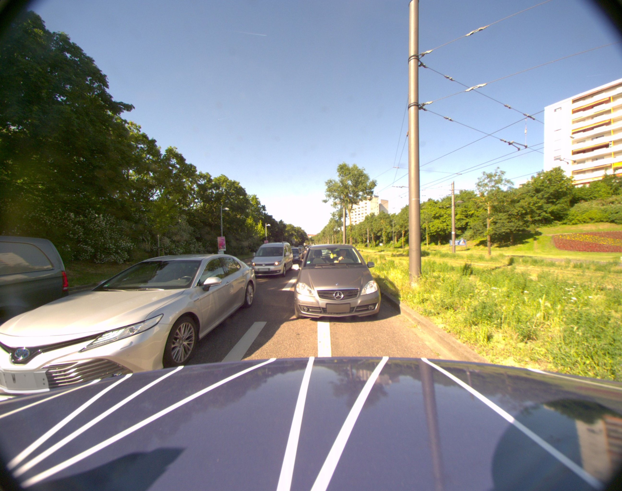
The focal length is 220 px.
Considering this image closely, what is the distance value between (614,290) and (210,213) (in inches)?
1439

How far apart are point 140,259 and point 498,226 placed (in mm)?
43830

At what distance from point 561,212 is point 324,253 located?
159ft

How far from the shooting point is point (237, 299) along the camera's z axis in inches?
195

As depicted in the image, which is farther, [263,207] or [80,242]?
[263,207]

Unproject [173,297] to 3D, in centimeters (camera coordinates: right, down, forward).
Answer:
(-213, 76, 335)

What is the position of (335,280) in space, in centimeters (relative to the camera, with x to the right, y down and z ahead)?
(48, 67, 452)

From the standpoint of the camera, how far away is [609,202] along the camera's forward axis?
33.1 metres

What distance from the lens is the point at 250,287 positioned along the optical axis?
19.4 feet

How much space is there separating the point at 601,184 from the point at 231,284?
5925 cm

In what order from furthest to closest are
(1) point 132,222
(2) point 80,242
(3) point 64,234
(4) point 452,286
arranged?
(1) point 132,222 → (2) point 80,242 → (3) point 64,234 → (4) point 452,286

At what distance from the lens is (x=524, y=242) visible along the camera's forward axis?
34071 mm

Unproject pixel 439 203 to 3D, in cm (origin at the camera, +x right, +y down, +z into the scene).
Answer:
(2865, -993, 4934)

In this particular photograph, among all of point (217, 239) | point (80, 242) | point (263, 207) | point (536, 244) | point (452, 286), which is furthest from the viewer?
point (263, 207)

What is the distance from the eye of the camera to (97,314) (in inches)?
105

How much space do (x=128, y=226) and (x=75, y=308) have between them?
18646 millimetres

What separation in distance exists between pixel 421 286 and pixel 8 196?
15.6 m

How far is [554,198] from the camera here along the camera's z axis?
38543 millimetres

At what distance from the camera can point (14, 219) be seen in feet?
36.6

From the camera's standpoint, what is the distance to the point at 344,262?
606cm

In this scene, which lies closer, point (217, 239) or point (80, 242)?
point (80, 242)

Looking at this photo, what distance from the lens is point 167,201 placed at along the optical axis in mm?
20931
